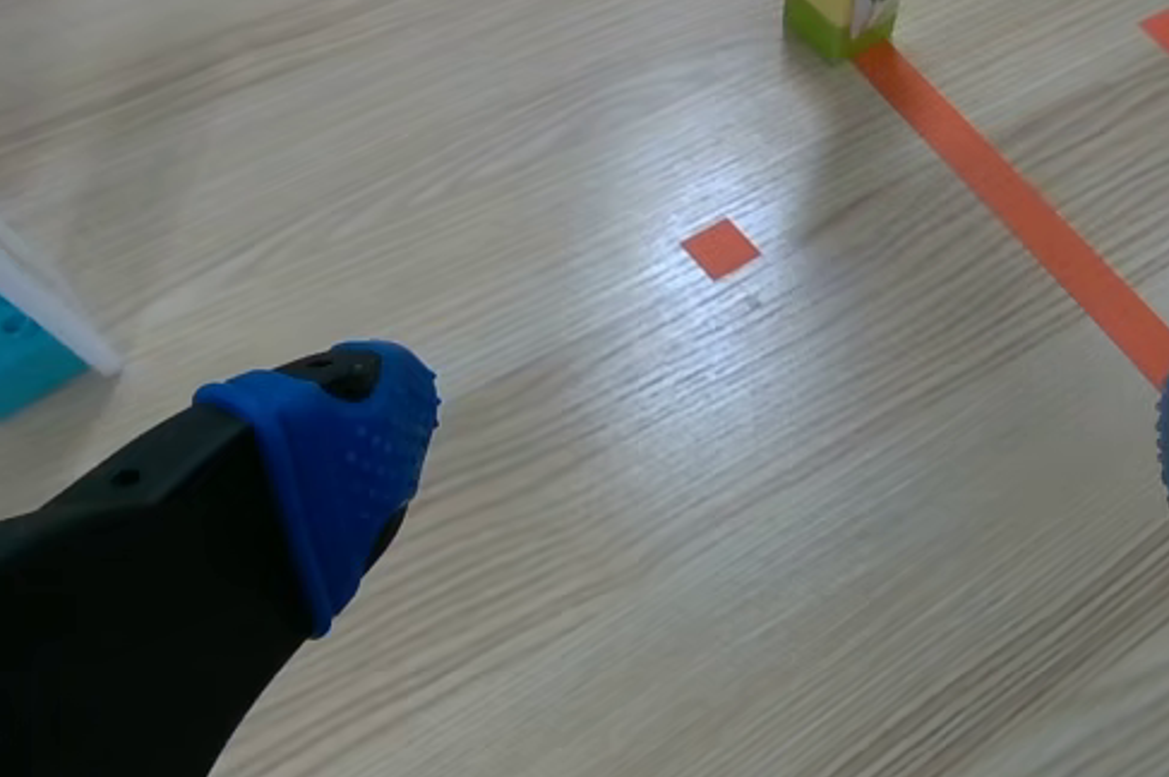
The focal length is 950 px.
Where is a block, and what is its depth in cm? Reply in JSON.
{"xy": [824, 37], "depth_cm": 36.2}
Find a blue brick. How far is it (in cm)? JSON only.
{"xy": [8, 360], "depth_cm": 27.1}
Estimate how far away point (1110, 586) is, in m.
0.271
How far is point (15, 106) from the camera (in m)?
0.345
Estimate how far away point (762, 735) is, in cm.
24.9
